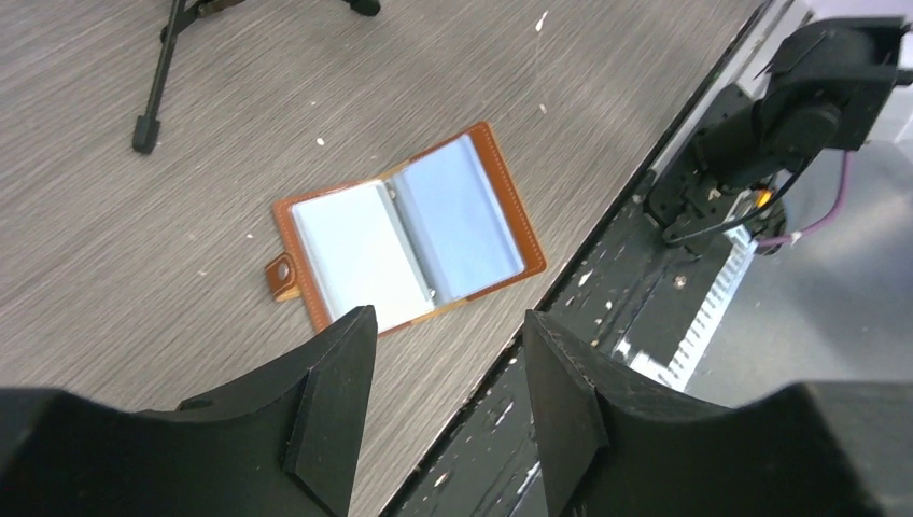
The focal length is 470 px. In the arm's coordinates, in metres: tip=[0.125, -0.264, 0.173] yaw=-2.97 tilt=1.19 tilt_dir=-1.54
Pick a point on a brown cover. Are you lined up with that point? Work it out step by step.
Brown cover: at (290, 275)
Going straight down, the gripper lands at: (369, 358)
Gap right in the image ~ -0.052 m
Gap up in the image ~ 0.047 m
Image right, in the arm's axes = (cos(yaw), sin(yaw)) = (cos(-2.97), sin(-2.97)) = (-0.985, -0.171)
Image up, in the arm's axes = (-sin(yaw), cos(yaw)) = (0.171, -0.985)
Move = gap right * image right + gap up * image up = -0.052 * (-0.985, -0.171) + 0.047 * (0.171, -0.985) = (0.059, -0.037) m
Target = tip + move = (0.125, -0.264) + (0.059, -0.037) = (0.184, -0.301) m
Distance to move = sqrt(0.059**2 + (-0.037)**2) = 0.070 m
Lined up (within 0.02 m)? 0.070 >= 0.02, so no
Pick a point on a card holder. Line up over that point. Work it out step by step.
Card holder: at (407, 241)
Going straight down, the gripper lands at: (369, 358)
Gap right in the image ~ 0.019 m
Gap up in the image ~ 0.076 m
Image right, in the arm's axes = (cos(yaw), sin(yaw)) = (cos(-2.97), sin(-2.97)) = (-0.985, -0.171)
Image up, in the arm's axes = (-sin(yaw), cos(yaw)) = (0.171, -0.985)
Move = gap right * image right + gap up * image up = 0.019 * (-0.985, -0.171) + 0.076 * (0.171, -0.985) = (-0.006, -0.078) m
Target = tip + move = (0.125, -0.264) + (-0.006, -0.078) = (0.119, -0.342) m
Distance to move = sqrt((-0.006)**2 + (-0.078)**2) = 0.078 m
Lined up before moving (within 0.02 m)? 0.078 >= 0.02, so no
